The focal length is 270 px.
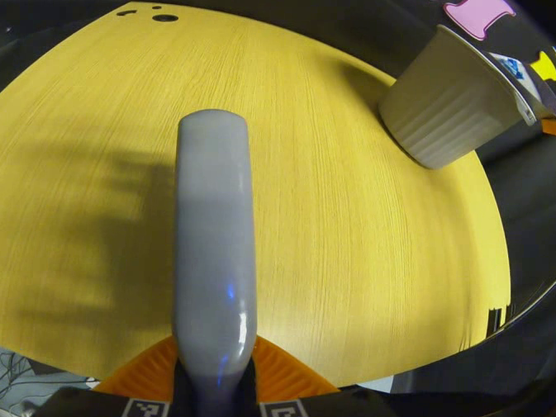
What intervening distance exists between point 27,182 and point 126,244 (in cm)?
13.1

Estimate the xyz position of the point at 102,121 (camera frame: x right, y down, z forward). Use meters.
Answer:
(-0.183, -0.111, 0.225)

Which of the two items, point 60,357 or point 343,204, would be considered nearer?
point 60,357

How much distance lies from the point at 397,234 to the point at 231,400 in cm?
30.3

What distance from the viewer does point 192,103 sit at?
280 mm

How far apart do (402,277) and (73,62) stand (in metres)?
0.565

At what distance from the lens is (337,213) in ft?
0.965

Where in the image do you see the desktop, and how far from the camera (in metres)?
[86, 163], 0.203 metres

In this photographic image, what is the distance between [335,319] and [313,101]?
32.9 cm

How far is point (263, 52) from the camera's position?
15.17 inches

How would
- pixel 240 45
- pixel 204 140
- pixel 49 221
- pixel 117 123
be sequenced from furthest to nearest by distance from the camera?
1. pixel 240 45
2. pixel 117 123
3. pixel 49 221
4. pixel 204 140

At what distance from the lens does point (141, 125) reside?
24.3 centimetres

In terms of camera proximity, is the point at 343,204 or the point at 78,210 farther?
the point at 343,204

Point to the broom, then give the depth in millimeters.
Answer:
(215,237), 105 millimeters

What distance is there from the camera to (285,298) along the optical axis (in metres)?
0.234

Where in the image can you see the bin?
(444, 108)

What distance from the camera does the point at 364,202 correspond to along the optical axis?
12.53 inches

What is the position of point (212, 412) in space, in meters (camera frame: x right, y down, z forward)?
(-0.021, 0.101, 0.080)

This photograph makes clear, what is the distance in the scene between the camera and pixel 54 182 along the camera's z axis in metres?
0.182

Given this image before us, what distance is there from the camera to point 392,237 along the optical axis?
0.319 meters
